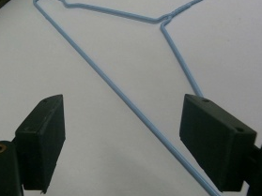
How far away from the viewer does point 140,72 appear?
0.232 meters

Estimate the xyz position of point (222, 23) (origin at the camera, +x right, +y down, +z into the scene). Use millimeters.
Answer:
(107, -89, 259)

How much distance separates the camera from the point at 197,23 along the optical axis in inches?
10.35

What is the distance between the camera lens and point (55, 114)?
8.1 cm

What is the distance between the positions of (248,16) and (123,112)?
0.625 ft

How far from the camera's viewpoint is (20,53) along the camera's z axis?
265mm

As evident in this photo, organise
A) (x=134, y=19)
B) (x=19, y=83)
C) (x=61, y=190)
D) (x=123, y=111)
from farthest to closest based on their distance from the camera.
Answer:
(x=134, y=19), (x=19, y=83), (x=123, y=111), (x=61, y=190)

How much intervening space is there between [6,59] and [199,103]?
0.878 feet

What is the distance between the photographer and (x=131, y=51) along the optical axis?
0.249 meters

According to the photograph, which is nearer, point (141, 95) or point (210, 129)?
point (210, 129)

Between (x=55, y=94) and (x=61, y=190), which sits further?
(x=55, y=94)

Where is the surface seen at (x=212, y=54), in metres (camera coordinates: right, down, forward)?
(0.088, -0.047, 0.236)

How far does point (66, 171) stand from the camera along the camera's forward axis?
18.1cm

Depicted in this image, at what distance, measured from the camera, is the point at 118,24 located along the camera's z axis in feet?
0.904

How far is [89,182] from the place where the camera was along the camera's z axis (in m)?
0.175

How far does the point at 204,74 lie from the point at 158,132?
81mm

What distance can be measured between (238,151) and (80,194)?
140 mm
